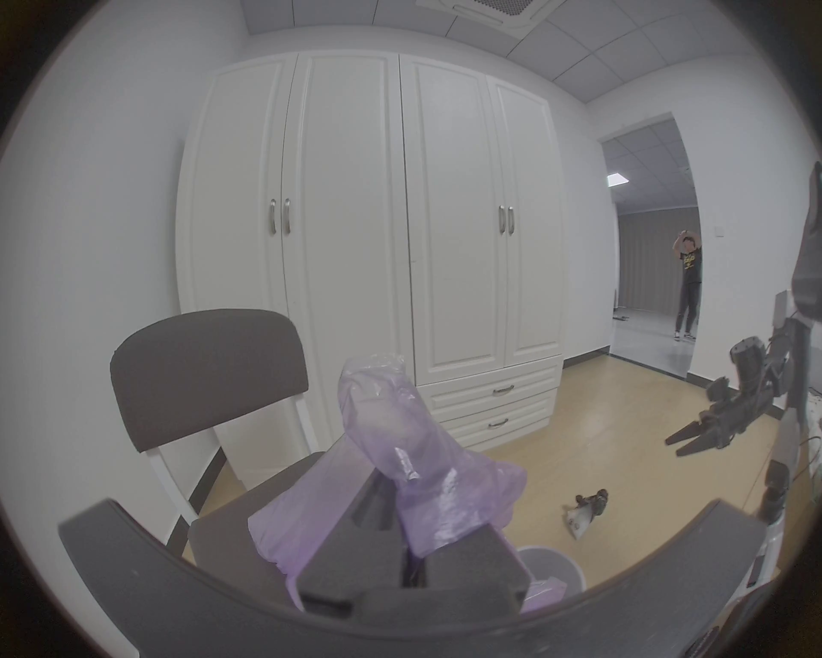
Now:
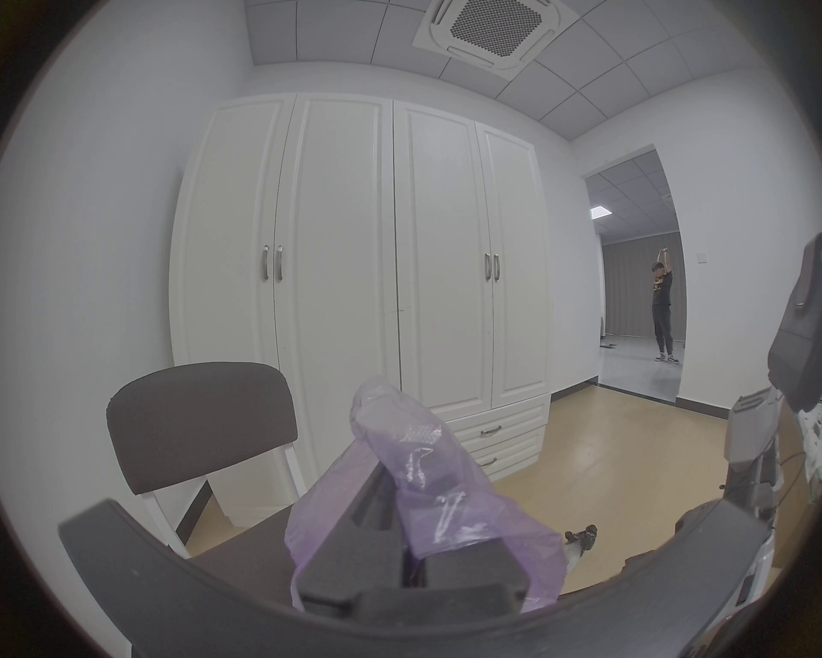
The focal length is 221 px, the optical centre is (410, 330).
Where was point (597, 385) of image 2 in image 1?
[608, 355]
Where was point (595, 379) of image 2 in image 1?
[606, 349]
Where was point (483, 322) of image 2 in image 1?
[497, 276]
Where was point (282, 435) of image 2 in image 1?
[292, 386]
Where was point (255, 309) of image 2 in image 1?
[263, 263]
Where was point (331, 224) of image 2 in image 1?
[339, 175]
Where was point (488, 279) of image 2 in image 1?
[502, 232]
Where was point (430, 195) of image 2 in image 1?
[441, 146]
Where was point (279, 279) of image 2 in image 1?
[287, 233]
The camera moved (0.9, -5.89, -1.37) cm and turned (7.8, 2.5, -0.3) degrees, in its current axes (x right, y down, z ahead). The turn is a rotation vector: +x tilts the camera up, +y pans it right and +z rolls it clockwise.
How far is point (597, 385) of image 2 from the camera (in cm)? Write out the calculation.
In image 1: (608, 355)
Lens distortion: too large to triangulate
Depth ≈ 202.9 cm
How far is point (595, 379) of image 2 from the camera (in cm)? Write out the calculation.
In image 1: (606, 349)
Lens distortion: too large to triangulate
Depth ≈ 207.5 cm
